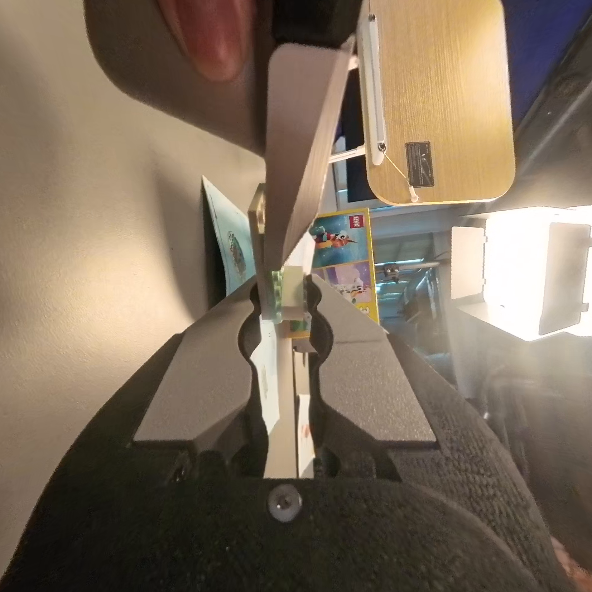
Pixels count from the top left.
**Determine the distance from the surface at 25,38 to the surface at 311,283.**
134 mm

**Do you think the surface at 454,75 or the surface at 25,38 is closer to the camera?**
the surface at 25,38

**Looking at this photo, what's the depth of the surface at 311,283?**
126 mm

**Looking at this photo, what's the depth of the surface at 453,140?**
464 mm

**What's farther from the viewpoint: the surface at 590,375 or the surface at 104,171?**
the surface at 590,375

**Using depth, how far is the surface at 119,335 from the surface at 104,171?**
74 mm

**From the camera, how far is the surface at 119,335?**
128 mm

